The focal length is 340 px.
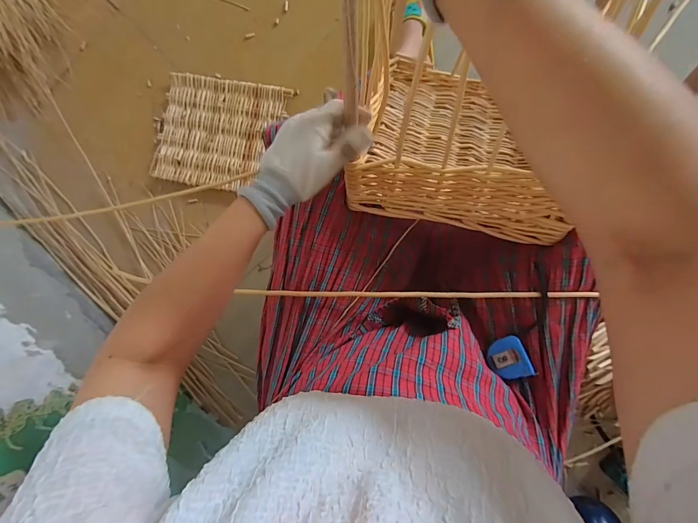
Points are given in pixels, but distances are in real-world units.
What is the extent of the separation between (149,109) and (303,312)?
2.501 feet

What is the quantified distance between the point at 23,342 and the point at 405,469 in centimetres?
82.2

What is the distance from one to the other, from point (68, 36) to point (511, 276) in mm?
1208

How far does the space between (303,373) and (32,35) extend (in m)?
1.09

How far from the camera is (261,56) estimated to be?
859 millimetres

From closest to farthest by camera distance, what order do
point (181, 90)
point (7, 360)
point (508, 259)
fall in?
point (508, 259) → point (7, 360) → point (181, 90)

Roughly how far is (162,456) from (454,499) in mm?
219

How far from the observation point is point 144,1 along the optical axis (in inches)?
34.84

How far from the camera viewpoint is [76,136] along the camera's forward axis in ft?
2.92

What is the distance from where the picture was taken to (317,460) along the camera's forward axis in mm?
232

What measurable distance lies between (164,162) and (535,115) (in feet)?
2.96

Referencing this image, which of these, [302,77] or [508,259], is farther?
[302,77]

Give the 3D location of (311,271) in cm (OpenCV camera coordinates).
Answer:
(-5.3, 1.5, 48.7)

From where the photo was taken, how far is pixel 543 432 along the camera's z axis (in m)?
0.43

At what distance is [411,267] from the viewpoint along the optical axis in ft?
1.98

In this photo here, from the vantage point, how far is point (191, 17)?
88.0 cm

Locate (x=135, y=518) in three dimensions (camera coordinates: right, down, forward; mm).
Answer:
(-135, 162, 216)

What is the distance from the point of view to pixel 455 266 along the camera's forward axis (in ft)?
2.14

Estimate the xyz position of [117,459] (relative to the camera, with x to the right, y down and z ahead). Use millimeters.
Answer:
(-160, 137, 237)

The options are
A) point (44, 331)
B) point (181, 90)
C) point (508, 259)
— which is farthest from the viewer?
point (181, 90)

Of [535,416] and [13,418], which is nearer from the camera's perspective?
[535,416]

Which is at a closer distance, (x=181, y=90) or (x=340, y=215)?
(x=340, y=215)

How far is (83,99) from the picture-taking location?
2.922 feet
